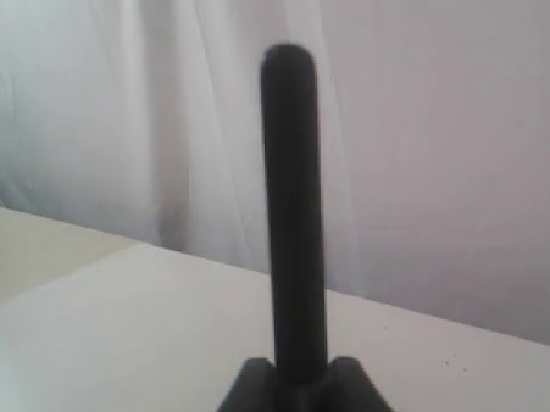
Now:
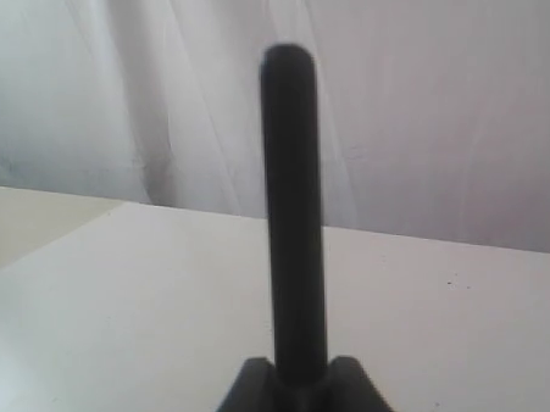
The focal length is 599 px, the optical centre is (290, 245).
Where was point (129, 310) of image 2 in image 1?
[137, 355]
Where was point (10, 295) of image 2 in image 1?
[21, 325]
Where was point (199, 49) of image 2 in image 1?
[229, 110]
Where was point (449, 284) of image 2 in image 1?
[447, 367]
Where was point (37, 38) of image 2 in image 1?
[74, 77]
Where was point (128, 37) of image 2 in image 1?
[163, 89]
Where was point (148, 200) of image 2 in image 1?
[161, 244]
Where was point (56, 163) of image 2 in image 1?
[75, 195]
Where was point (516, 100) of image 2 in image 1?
[524, 198]
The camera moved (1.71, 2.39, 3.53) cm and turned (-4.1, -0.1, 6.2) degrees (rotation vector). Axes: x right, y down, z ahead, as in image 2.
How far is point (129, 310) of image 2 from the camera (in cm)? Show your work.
Same point in image 1: (137, 355)
Lens distortion: small
Without the rotation = (137, 355) rotated by (4.1, 0.1, -6.2) degrees = (150, 327)
Shift in x = 150 - 129 = 21 px
Pixels from centre = 150 - 290 = -140 px
Depth = (focal length * move right - pixels from centre * move ahead) / shift = (599 * 1.71 - (-140) * 3.53) / 21 = (1024.29 - (-494.2)) / 21 = 1518.49 / 21 = 72.3 cm
